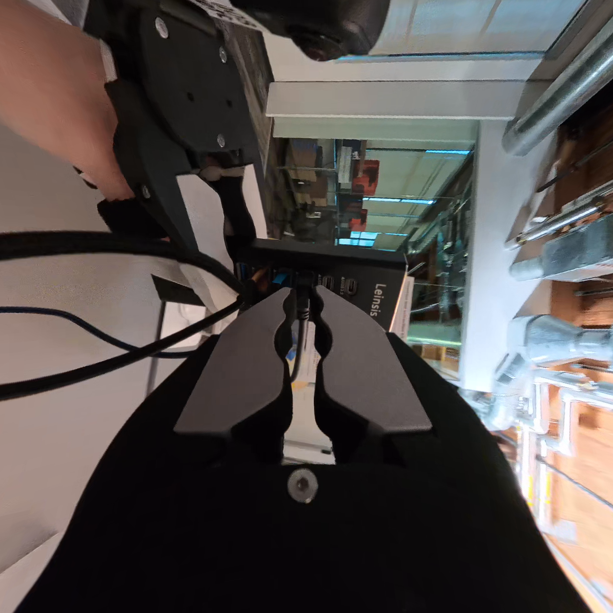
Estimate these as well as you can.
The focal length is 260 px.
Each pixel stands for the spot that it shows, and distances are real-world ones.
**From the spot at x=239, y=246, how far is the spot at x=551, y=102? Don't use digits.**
Three hundred thirty-eight centimetres.

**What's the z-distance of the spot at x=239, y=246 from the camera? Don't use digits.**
Sixteen centimetres.

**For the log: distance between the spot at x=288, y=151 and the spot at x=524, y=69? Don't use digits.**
Two hundred sixty-four centimetres.

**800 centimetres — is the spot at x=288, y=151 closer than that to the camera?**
Yep.

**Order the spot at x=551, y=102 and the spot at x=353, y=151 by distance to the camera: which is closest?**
The spot at x=551, y=102.

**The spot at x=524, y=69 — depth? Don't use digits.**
Two hundred fifty-six centimetres.

